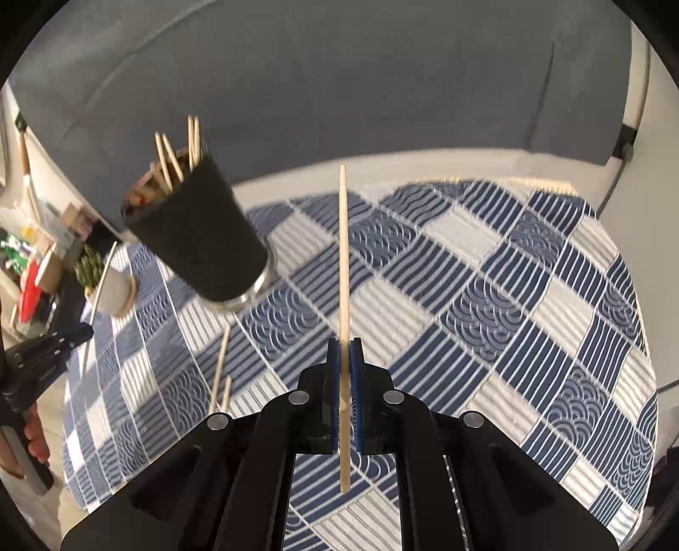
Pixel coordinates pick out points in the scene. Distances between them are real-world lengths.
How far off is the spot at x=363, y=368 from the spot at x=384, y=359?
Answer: around 13.7 cm
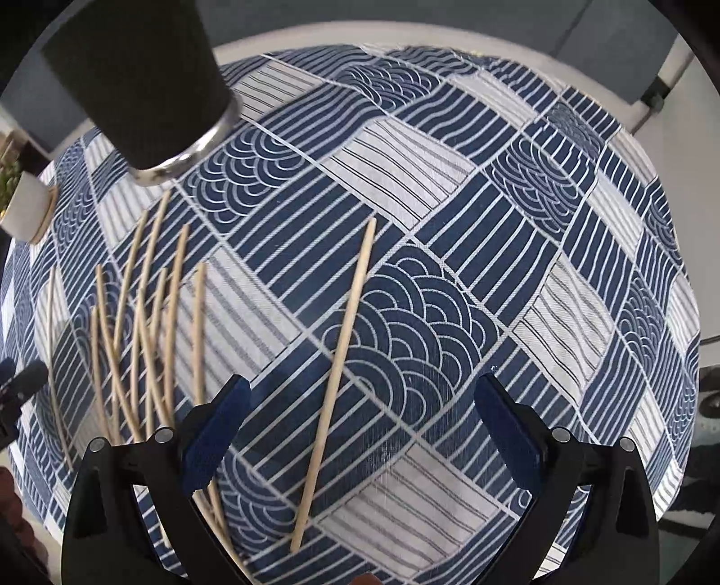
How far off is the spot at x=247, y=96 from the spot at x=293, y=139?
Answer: around 8.7 cm
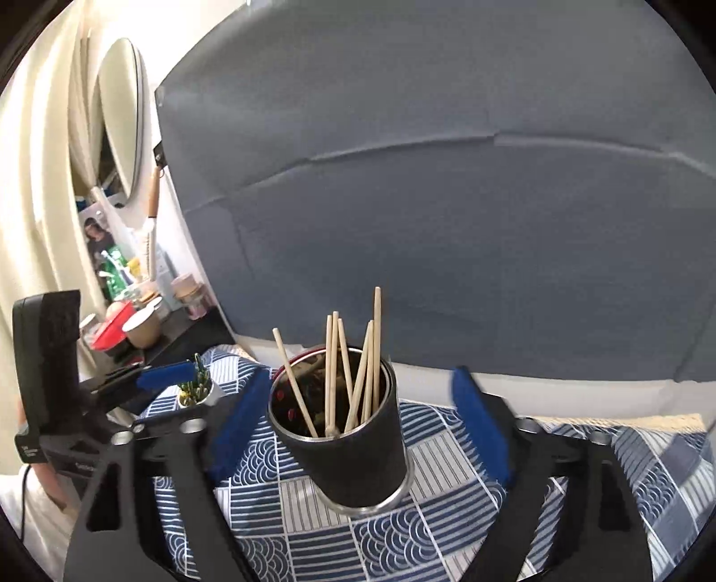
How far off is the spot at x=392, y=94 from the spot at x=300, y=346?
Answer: around 44.8 cm
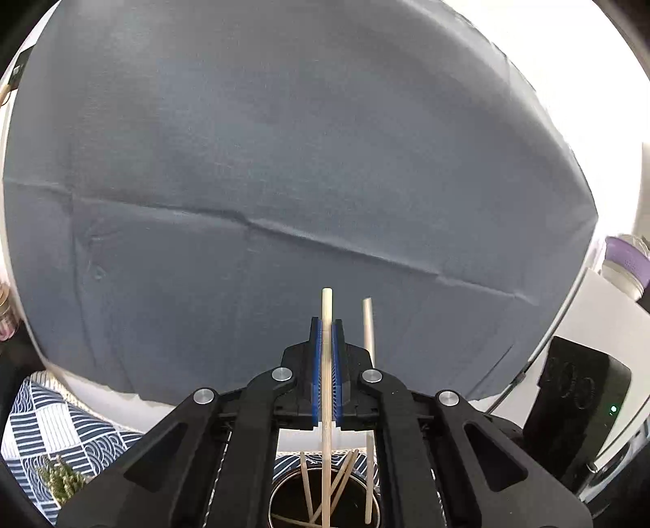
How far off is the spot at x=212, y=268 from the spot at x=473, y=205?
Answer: around 27.3 cm
